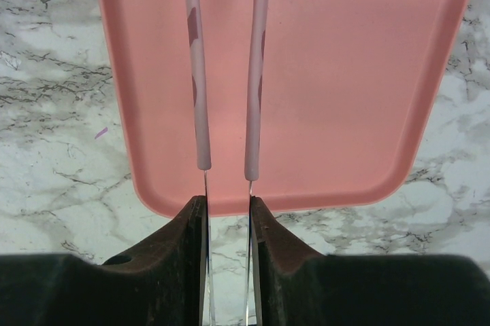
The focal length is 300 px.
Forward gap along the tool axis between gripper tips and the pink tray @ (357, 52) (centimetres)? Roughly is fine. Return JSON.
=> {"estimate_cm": 11}
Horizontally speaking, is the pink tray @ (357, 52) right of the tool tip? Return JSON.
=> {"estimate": true}
